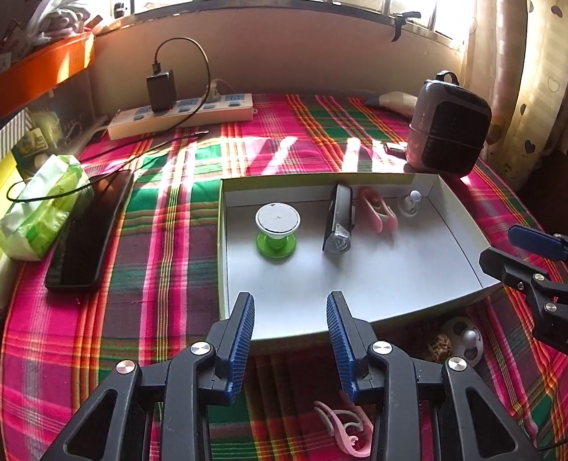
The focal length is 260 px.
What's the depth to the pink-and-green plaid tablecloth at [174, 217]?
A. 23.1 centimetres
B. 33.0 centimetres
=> A
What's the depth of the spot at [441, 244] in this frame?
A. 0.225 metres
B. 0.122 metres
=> A
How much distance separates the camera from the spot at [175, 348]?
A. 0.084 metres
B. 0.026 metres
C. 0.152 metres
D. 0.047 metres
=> C
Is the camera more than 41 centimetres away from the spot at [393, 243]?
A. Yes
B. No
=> B
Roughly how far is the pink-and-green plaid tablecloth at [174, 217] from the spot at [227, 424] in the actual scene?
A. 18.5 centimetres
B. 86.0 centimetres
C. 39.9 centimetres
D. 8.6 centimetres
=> A
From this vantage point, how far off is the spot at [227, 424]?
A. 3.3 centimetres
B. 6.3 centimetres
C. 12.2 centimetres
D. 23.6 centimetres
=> C
